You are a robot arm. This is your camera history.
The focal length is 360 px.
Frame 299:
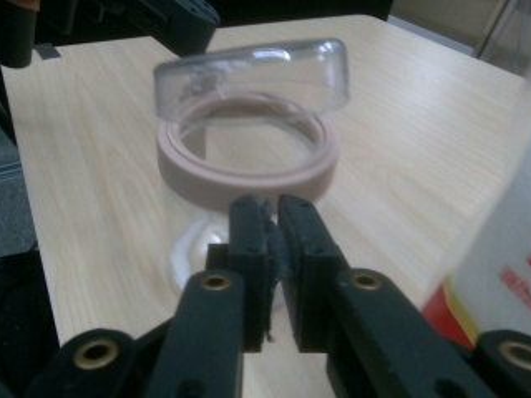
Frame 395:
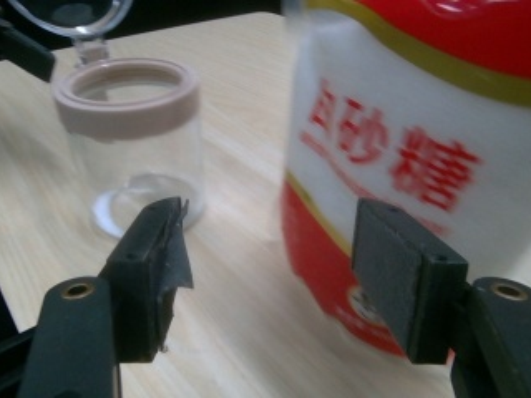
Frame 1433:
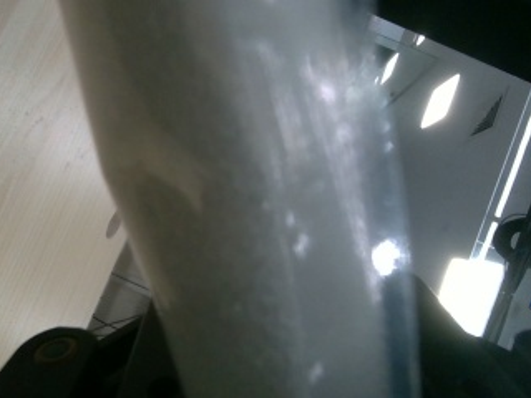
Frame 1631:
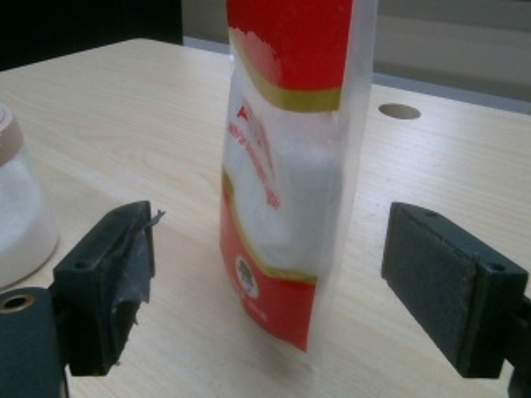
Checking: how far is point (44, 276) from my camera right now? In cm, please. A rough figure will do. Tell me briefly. It's about 22 cm away.
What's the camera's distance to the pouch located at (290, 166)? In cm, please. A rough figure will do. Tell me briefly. Depth: 12 cm.
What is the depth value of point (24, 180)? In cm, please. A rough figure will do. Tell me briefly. I'd estimate 20 cm.
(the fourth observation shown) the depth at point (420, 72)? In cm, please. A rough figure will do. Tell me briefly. Looks like 134 cm.
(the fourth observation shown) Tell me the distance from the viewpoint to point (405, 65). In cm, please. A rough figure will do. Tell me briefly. It's roughly 134 cm from the lens.
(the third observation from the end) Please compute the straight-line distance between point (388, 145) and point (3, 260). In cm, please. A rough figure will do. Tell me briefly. Estimated: 23 cm.
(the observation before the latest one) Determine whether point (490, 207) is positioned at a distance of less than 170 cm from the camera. No
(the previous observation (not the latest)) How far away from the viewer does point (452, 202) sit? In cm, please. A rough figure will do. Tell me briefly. 257 cm, roughly.
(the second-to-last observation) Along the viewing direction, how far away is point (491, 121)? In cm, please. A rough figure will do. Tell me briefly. Looks like 262 cm.
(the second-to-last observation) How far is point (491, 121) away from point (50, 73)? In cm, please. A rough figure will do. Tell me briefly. I'd say 294 cm.
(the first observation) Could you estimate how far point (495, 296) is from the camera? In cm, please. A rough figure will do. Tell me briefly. 12 cm or so.
